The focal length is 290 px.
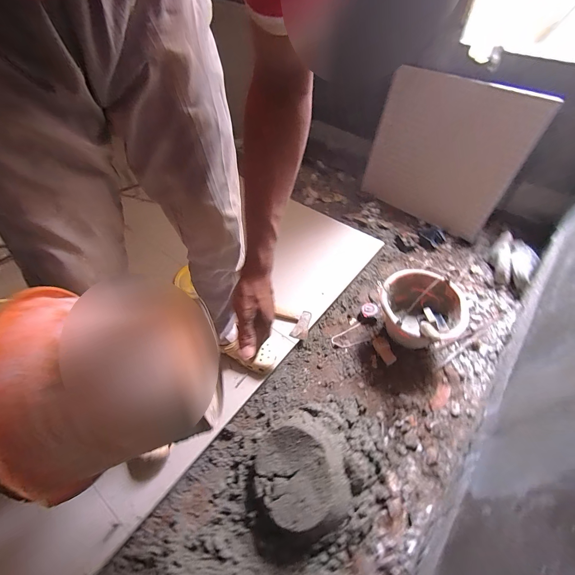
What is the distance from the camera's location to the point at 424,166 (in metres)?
1.515

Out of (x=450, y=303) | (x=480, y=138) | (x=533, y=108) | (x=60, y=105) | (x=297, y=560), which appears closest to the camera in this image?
(x=60, y=105)

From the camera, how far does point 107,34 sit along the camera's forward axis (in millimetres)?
368

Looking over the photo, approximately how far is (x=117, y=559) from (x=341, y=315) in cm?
84.8

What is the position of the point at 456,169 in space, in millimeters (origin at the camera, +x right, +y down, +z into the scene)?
(815, -560, 1376)

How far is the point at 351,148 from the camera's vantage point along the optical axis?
151.9 centimetres

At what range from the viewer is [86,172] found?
456 millimetres

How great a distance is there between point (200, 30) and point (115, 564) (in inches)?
39.91

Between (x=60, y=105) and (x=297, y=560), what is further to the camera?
(x=297, y=560)

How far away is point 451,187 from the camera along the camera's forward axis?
54.67 inches

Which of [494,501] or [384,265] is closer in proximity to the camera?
[494,501]

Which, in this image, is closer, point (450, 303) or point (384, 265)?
point (450, 303)

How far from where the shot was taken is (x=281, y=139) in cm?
38.1

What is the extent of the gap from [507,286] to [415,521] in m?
0.839

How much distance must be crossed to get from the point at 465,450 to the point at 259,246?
0.757 m

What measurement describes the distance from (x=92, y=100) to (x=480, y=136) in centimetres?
145.1

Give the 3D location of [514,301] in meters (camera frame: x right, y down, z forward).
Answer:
(0.804, 0.052, 0.979)

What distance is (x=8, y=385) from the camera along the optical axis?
291 millimetres

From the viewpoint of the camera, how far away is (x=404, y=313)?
0.938 meters

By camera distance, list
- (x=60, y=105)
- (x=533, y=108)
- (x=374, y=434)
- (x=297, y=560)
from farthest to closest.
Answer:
(x=533, y=108) > (x=374, y=434) > (x=297, y=560) > (x=60, y=105)

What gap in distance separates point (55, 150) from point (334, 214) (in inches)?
44.68

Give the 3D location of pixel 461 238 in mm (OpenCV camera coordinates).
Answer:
(799, -220, 1291)

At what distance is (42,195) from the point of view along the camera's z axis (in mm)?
430
